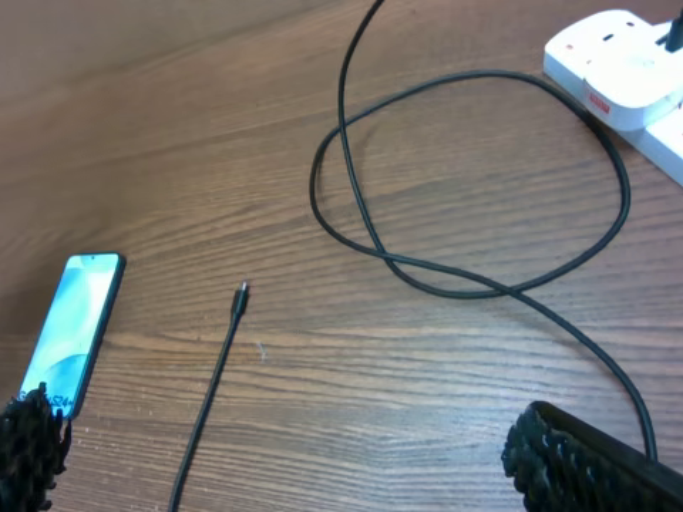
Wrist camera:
Which is the more distant of the spot at pixel [512, 238] and the spot at pixel [276, 60]? The spot at pixel [276, 60]
So how far is the spot at pixel [151, 199] from the spot at pixel [581, 292]? A rough figure will do. 394 mm
Between the spot at pixel [151, 199] and the spot at pixel [157, 343], which is further from where the shot was taken? The spot at pixel [151, 199]
quick check: the spot at pixel [581, 292] or the spot at pixel [444, 199] closer to cam? The spot at pixel [581, 292]
